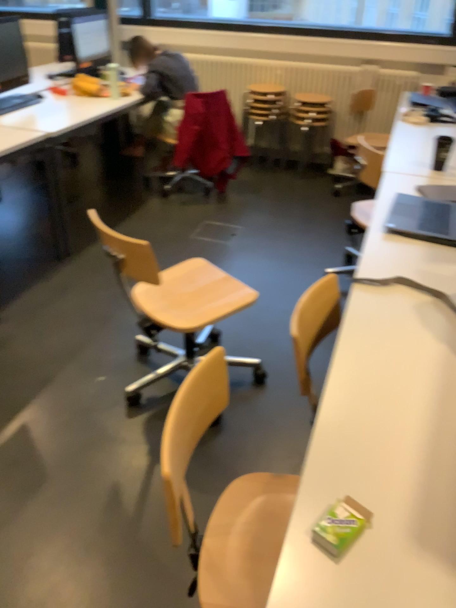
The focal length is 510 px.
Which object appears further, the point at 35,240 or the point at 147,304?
the point at 35,240

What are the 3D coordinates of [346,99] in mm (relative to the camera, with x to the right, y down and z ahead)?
(1039, -1717, 4441)

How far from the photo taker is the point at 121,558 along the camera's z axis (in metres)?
1.49

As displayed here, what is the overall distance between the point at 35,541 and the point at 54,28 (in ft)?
12.7

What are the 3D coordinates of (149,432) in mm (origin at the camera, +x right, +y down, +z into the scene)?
(-288, 501, 1898)

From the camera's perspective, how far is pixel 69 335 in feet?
7.91

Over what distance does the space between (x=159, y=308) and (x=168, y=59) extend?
260 centimetres

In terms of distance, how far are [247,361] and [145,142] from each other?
275cm

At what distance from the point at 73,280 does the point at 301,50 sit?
293 cm

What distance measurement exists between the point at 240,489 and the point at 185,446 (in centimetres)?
36

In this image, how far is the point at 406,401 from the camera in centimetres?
103

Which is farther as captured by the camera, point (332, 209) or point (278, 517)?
point (332, 209)

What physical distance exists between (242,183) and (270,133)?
74 centimetres

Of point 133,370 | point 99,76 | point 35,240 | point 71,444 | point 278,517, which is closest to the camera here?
point 278,517

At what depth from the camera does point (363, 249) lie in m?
1.68

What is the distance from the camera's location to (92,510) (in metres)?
1.62

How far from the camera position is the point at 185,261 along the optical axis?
2180mm

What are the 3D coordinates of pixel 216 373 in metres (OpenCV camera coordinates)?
(-0.02, 0.16, 1.10)

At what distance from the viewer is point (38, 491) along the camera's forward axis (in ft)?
5.48

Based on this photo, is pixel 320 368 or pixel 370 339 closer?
pixel 370 339

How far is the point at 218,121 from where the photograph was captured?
383 cm

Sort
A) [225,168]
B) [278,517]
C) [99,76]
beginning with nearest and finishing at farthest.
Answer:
[278,517] → [99,76] → [225,168]

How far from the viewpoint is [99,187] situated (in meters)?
4.05
